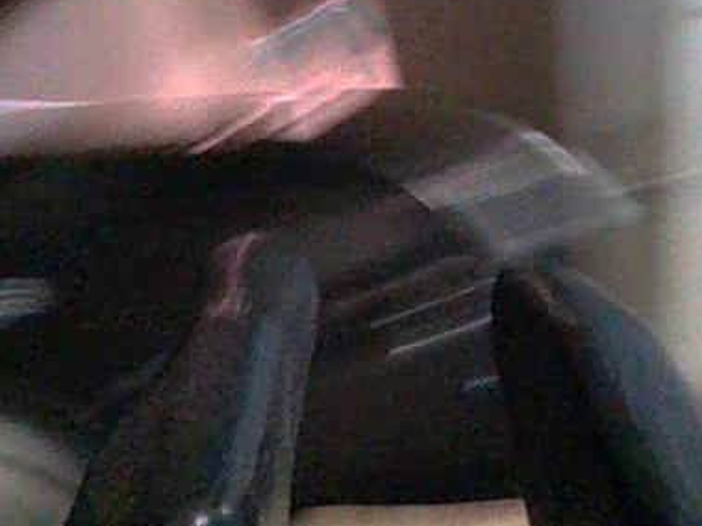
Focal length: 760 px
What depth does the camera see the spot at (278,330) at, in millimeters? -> 78
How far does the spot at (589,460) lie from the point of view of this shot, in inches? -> 2.7
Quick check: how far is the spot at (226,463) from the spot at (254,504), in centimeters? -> 0.4
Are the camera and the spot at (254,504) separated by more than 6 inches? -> no
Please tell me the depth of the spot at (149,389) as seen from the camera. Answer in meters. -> 0.070
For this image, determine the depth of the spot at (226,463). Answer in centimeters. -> 6.2
